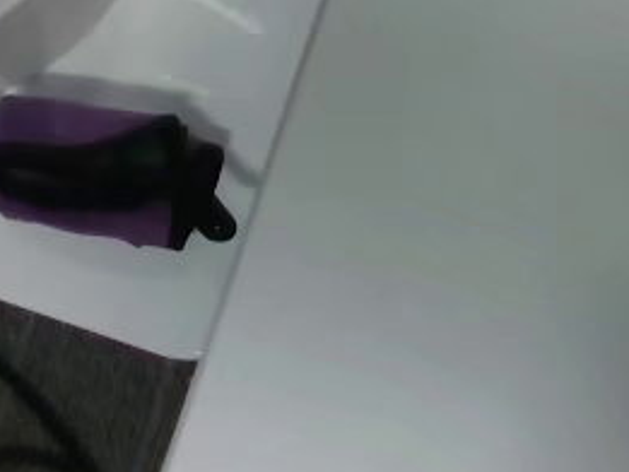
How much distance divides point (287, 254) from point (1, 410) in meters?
0.834

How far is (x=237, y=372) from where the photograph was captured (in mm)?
205

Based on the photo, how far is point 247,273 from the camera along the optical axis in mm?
205

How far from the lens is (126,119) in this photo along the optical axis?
69.6 centimetres

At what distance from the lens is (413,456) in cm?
20.0

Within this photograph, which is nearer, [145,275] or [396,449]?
[396,449]

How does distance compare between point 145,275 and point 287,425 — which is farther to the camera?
point 145,275

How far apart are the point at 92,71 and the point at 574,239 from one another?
53.5cm

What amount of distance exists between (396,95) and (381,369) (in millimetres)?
38

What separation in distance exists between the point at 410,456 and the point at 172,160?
496mm

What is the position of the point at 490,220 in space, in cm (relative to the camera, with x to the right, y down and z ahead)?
(2.4, -0.2, 19.8)

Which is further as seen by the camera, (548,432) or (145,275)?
(145,275)

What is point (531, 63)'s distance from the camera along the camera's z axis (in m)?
0.196

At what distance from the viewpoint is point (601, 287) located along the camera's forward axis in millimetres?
195

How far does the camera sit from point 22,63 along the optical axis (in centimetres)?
69.3

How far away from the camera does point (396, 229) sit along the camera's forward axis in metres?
0.200

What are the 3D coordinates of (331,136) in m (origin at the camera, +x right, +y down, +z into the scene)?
(0.002, -0.014, 0.202)

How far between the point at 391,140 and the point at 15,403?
837mm

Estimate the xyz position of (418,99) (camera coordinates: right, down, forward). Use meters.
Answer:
(0.014, -0.019, 0.199)

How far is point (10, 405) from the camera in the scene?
100.2cm

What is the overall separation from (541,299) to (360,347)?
0.084ft
